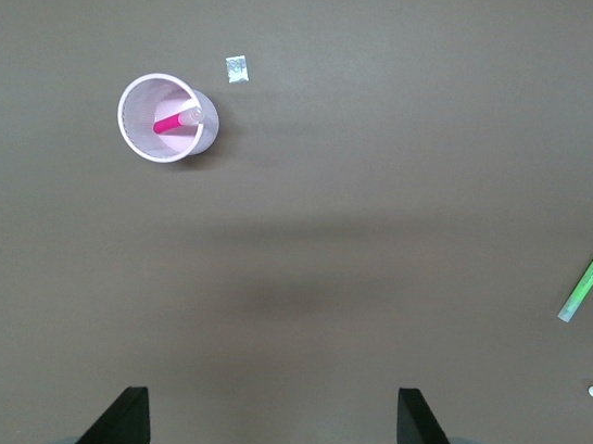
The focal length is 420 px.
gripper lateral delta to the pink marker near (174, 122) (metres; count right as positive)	-0.139
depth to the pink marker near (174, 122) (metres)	0.489
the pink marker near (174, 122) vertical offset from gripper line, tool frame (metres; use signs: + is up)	+0.167
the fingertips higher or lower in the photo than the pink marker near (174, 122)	lower
